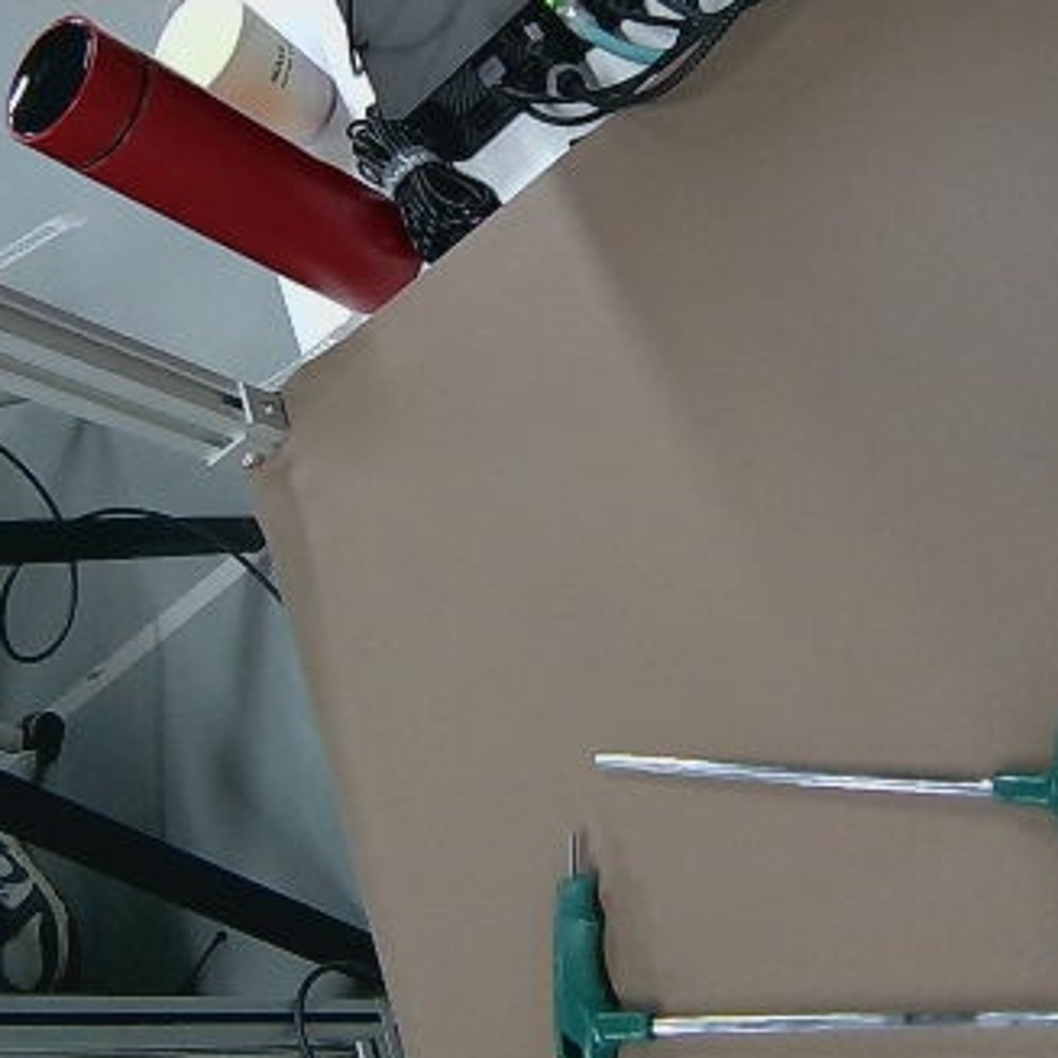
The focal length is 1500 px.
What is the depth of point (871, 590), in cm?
52.3
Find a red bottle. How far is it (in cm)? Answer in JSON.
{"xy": [202, 150], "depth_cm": 70.9}
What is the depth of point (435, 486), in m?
0.663
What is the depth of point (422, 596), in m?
0.646
